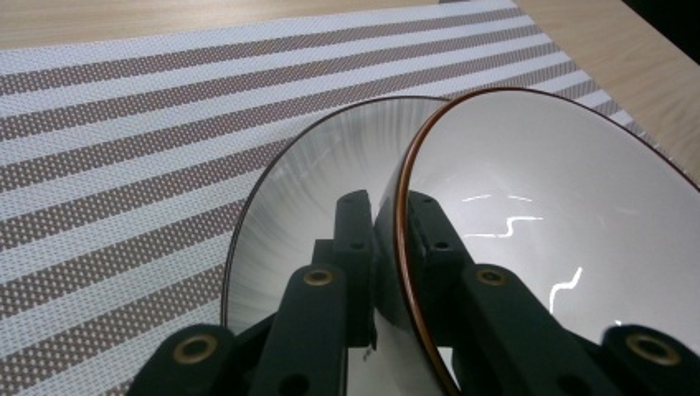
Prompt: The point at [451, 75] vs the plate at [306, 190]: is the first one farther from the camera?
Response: yes

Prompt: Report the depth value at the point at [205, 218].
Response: It's 5.6 inches away.

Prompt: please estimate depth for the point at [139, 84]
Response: Somewhere near 6.5 inches.

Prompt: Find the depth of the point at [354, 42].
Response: 8.8 inches or so.

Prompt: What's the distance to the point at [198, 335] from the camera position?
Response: About 2.4 inches from the camera.

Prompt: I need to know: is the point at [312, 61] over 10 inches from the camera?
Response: no

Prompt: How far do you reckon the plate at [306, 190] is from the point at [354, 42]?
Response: About 5.3 inches apart.

